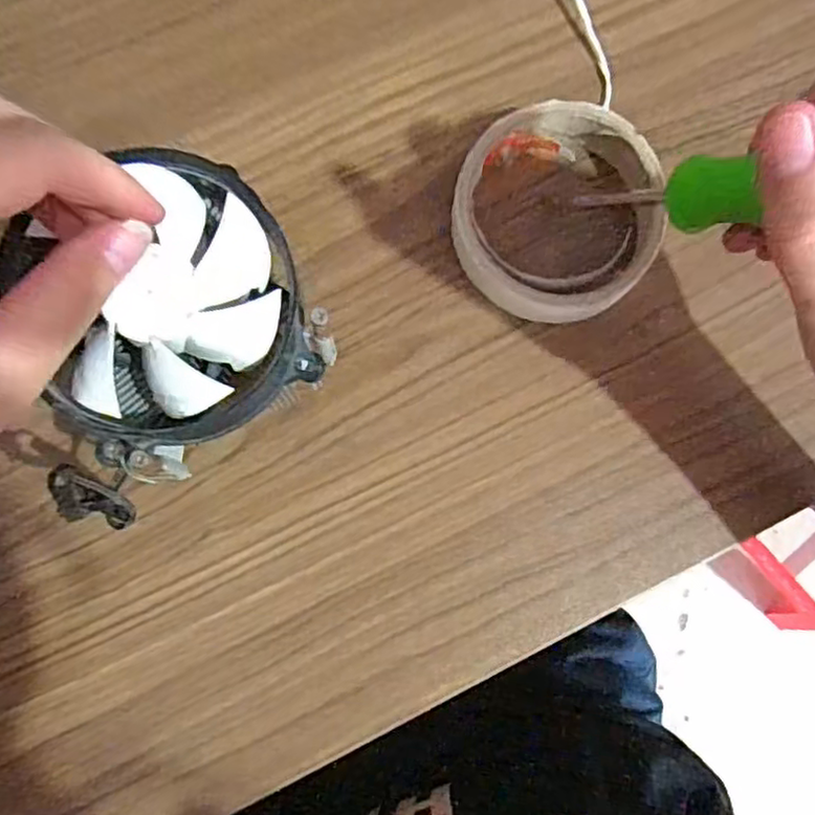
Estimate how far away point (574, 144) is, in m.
0.280
